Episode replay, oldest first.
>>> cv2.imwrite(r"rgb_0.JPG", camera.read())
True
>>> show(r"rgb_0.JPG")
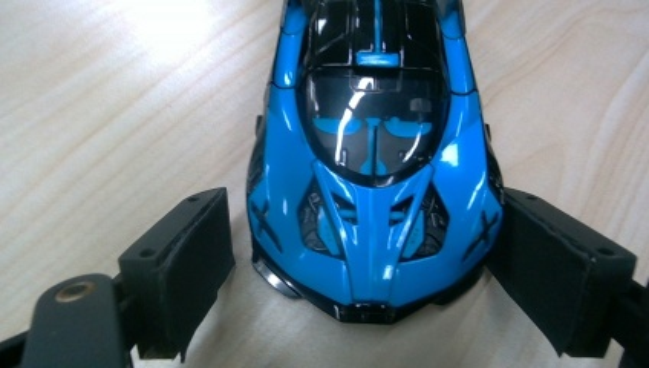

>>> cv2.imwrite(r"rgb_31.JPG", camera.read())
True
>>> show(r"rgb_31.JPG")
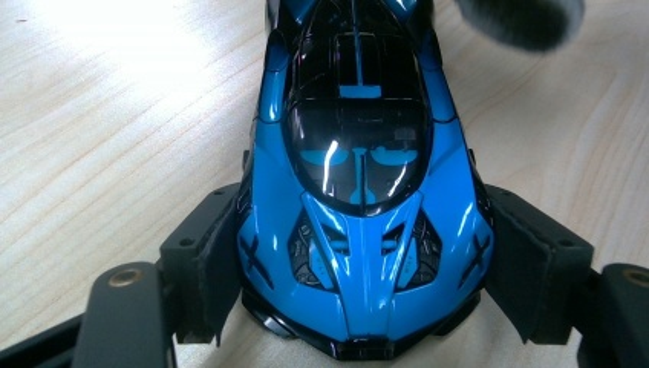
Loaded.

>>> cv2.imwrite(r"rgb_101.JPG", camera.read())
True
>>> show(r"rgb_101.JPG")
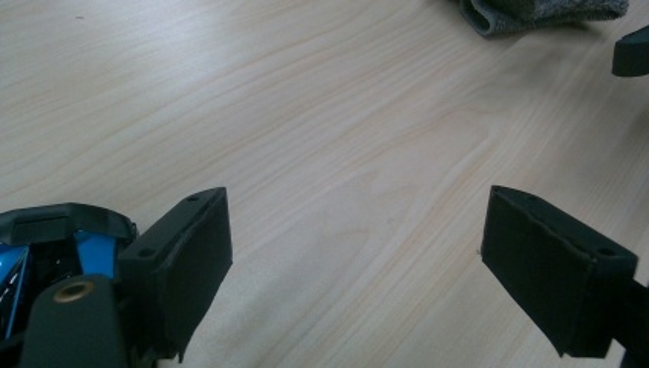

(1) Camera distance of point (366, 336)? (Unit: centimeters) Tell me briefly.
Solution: The depth is 15.0 cm.
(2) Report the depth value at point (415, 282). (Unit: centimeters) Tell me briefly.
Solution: The depth is 16.5 cm.
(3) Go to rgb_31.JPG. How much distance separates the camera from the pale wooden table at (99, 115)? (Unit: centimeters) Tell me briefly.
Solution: Maybe 13.4 cm.
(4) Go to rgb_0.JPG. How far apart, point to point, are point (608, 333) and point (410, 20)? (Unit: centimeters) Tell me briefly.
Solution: About 8.2 cm.
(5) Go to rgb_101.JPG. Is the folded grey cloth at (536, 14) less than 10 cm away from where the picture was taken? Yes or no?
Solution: no
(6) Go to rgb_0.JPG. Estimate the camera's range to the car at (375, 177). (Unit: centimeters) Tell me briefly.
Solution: Maybe 7.7 cm.
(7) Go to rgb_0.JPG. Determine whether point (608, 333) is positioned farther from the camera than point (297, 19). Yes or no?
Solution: no
